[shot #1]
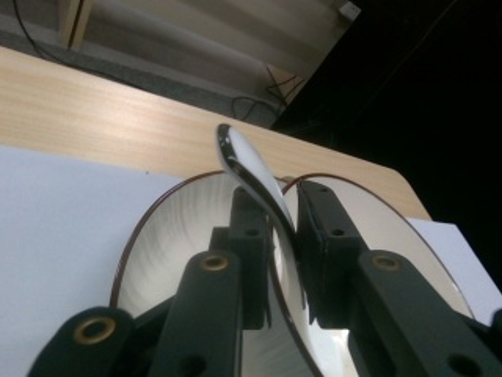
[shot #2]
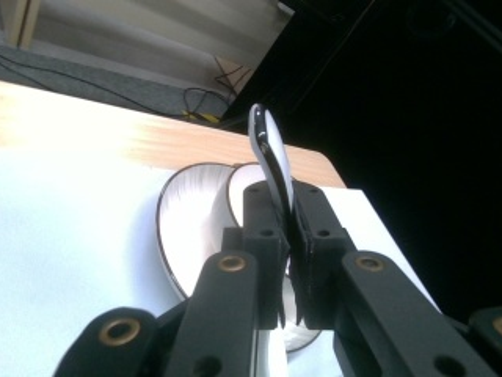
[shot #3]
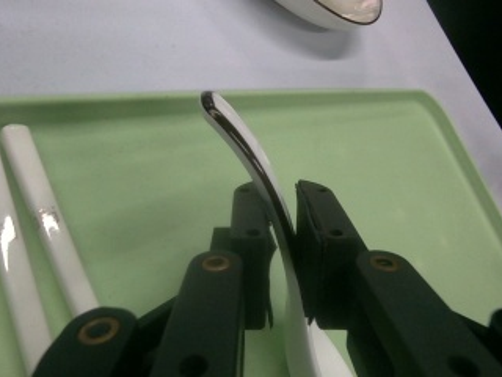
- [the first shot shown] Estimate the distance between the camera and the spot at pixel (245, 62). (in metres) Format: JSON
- {"estimate_m": 2.07}
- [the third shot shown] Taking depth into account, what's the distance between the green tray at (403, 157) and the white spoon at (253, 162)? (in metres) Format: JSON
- {"estimate_m": 0.21}
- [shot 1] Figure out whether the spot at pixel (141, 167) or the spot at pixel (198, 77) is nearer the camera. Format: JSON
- {"estimate": "spot at pixel (141, 167)"}
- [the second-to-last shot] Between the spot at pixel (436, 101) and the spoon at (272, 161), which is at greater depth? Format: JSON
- {"estimate": "spot at pixel (436, 101)"}
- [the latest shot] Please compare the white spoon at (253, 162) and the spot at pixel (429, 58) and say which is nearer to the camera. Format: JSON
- {"estimate": "white spoon at (253, 162)"}
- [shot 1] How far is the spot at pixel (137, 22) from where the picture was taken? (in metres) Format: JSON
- {"estimate_m": 1.63}
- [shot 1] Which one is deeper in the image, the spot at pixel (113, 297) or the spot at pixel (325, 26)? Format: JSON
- {"estimate": "spot at pixel (325, 26)"}
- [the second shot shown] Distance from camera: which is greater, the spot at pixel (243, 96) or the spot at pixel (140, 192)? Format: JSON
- {"estimate": "spot at pixel (243, 96)"}
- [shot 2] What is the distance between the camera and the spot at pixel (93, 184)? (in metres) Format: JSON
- {"estimate_m": 0.27}
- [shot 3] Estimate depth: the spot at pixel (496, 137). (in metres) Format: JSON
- {"estimate_m": 0.45}
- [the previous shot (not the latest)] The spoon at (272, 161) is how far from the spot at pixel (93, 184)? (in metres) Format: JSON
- {"estimate_m": 0.23}
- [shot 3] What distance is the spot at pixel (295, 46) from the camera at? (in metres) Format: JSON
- {"estimate_m": 0.24}
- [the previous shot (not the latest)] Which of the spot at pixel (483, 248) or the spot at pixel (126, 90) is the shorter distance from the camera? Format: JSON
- {"estimate": "spot at pixel (483, 248)"}
